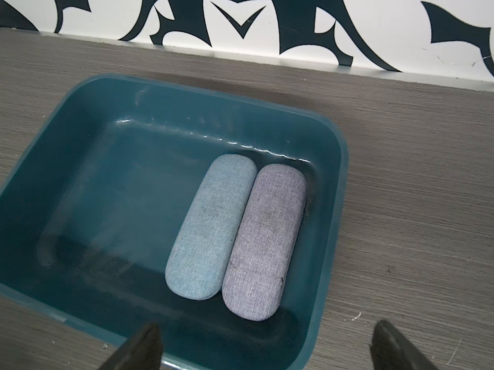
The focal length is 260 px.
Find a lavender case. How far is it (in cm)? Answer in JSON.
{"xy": [264, 242], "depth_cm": 26.1}
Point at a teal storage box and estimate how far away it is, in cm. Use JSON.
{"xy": [103, 197], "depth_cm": 33.9}
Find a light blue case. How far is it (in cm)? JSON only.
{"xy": [211, 226], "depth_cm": 27.3}
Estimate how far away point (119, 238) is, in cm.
32.0
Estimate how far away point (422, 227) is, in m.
0.302
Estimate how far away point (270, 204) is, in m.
0.276
